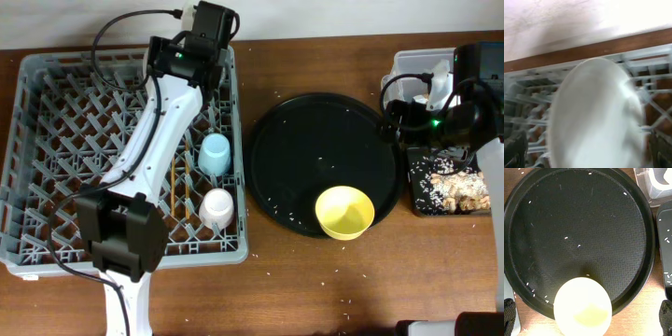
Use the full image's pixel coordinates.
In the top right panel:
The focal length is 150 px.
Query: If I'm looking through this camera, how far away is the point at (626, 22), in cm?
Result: Around 30.6 centimeters.
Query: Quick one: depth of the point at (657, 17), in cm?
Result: It's about 28.5 centimeters away.
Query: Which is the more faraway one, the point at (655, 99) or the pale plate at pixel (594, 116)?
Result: The point at (655, 99).
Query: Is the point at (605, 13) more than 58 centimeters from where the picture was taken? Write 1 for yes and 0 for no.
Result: 0
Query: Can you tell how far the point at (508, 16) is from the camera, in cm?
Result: About 32.9 centimeters from the camera.
